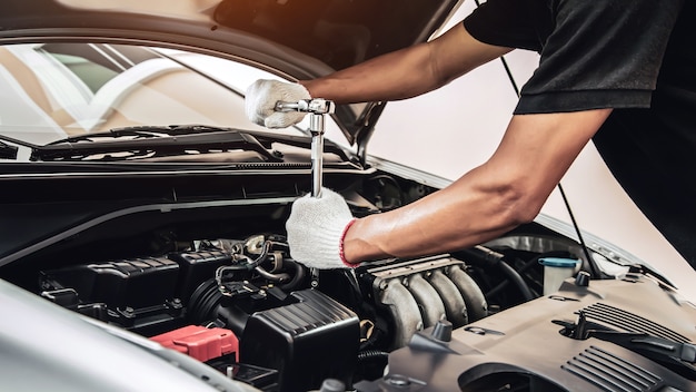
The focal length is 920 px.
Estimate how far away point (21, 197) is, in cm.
128.7
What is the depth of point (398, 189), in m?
1.94
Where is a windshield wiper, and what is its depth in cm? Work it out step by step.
Location: (150, 144)
Opposite edges: (32, 150), (281, 159)
Size in pixels = √((281 − 32)² + (159 − 150)²) = 249 px
Actual size ≈ 40.3 cm
Depth = focal length × actual size / size in pixels = 920 × 40.3 / 249 = 148.9 cm
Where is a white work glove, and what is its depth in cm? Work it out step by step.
Location: (319, 231)
Opposite edges: (317, 267), (321, 188)
Size in pixels = √((321 − 317)² + (267 − 188)²) = 79 px
Actual size ≈ 10.7 cm
Depth = focal length × actual size / size in pixels = 920 × 10.7 / 79 = 124.6 cm
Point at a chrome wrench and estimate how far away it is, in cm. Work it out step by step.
Location: (316, 133)
Opposite edges: (308, 99), (320, 196)
Size in pixels = √((320 − 308)² + (196 − 99)²) = 98 px
Actual size ≈ 13.7 cm
Depth = focal length × actual size / size in pixels = 920 × 13.7 / 98 = 128.6 cm
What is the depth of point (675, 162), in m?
1.18
